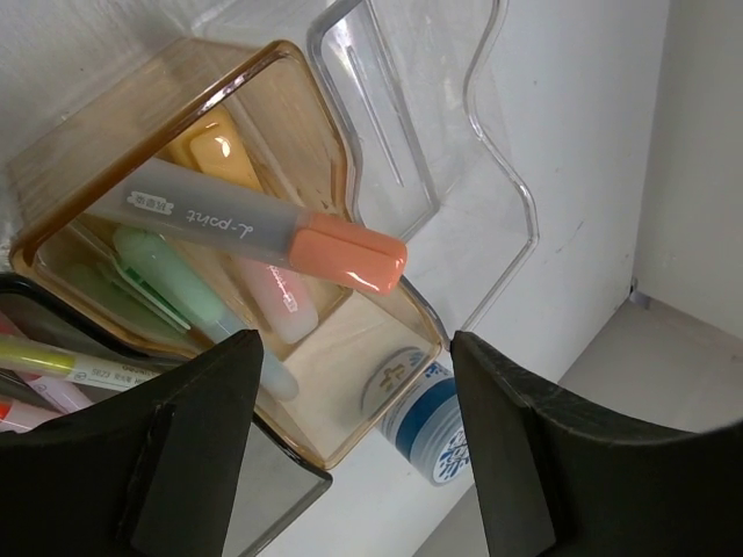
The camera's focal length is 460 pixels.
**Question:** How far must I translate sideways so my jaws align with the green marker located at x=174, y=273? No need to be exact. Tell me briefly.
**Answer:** About 0.06 meters left, I think.

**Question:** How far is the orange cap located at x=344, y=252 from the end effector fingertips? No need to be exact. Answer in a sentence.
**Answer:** Distance is 0.03 meters.

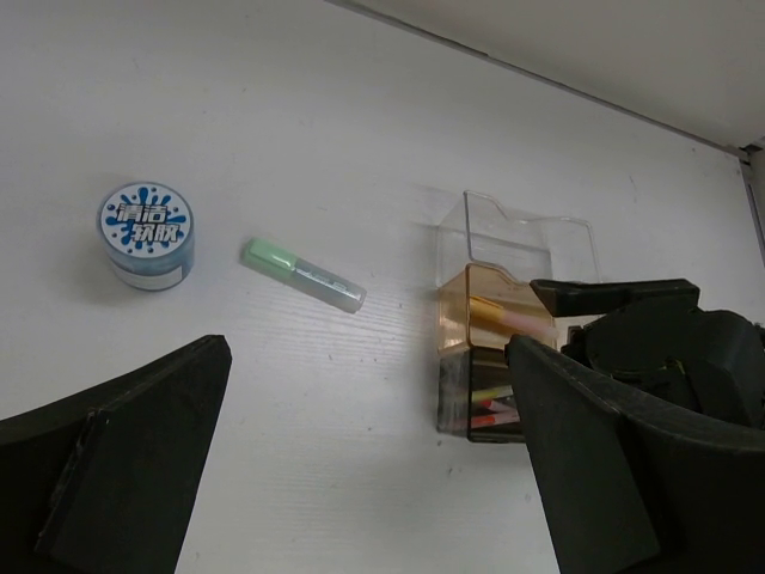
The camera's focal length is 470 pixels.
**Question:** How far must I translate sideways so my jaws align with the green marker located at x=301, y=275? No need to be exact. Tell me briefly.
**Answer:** About 0.07 meters left, I think.

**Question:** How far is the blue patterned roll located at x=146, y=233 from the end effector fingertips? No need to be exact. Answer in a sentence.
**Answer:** Distance is 0.25 meters.

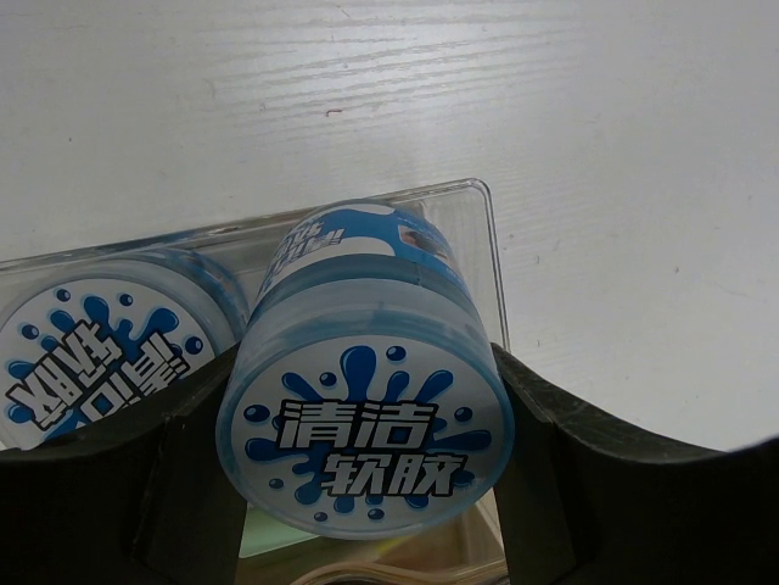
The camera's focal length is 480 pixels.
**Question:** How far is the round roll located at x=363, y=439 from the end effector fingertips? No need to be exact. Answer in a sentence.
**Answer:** Distance is 0.05 meters.

